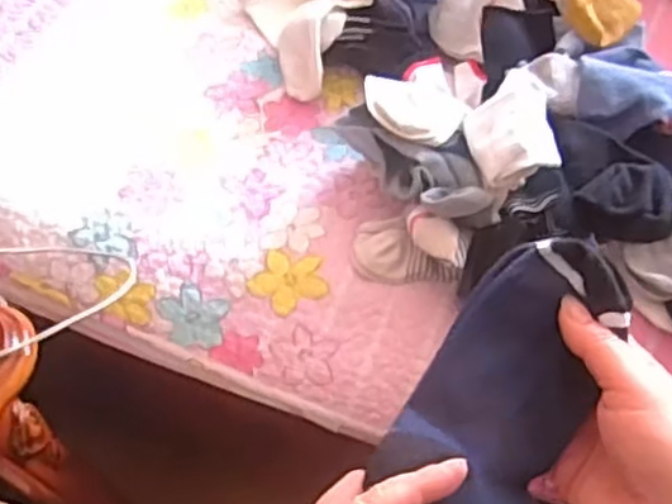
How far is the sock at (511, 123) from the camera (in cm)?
64.7
